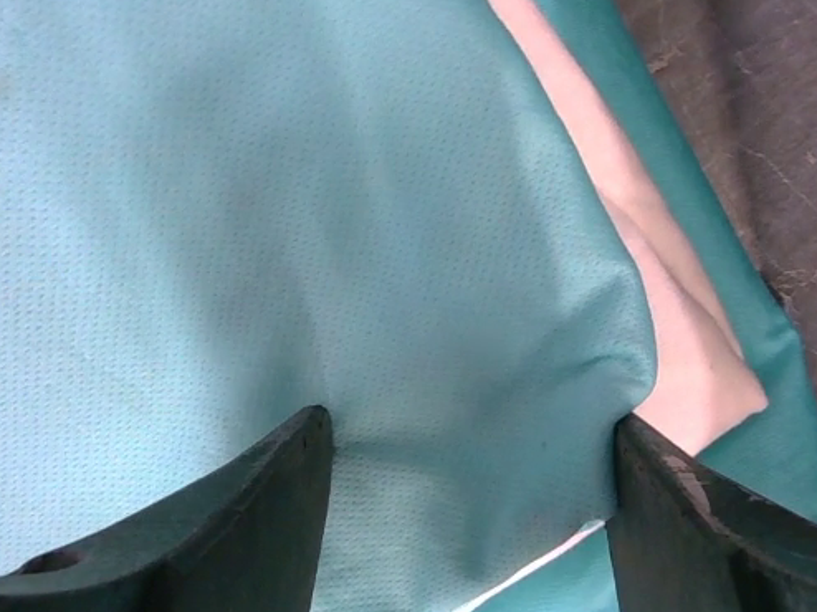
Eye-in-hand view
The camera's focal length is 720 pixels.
Question: Is the separation between the folded teal fabric cloth @ (174,182) and the tool tip below 1.7 in?
[A] No
[B] Yes
Answer: A

